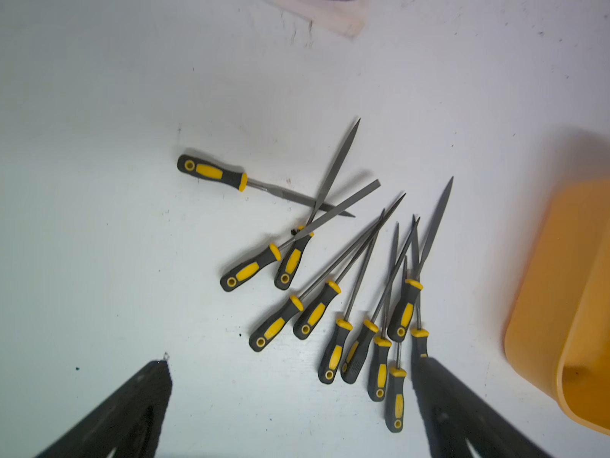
relative depth pixel [368, 419] wrt pixel [64, 145] (inches)	3
pixel [219, 319] camera distance (inches)	10
pixel [106, 339] z distance from camera (inches)	9
depth of pixel [455, 374] (inches)	12
depth at pixel [47, 162] (inches)	8
